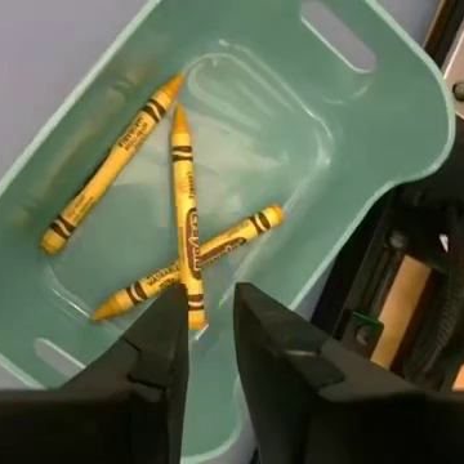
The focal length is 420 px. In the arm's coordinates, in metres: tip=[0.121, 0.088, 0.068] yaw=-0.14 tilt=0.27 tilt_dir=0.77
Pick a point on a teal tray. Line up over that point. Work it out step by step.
Teal tray: at (154, 193)
Where the gripper would land: (177, 252)
Gap right in the image ≈ -0.008 m
Gap up in the image ≈ 0.023 m
Image right, in the arm's axes = (cos(yaw), sin(yaw)) = (cos(-0.14), sin(-0.14)) = (0.990, -0.140)
Image up, in the arm's axes = (-sin(yaw), cos(yaw)) = (0.140, 0.990)
Move = gap right · image right + gap up · image up = -0.008 · (0.990, -0.140) + 0.023 · (0.140, 0.990) = (-0.005, 0.024) m
Goal = tip + move = (0.121, 0.088) + (-0.005, 0.024) = (0.116, 0.112) m
Distance to move = √((-0.005)² + 0.024²) = 0.025 m
Lined up to begin with (within 0.02 m)? 0.025 ≥ 0.02, so no
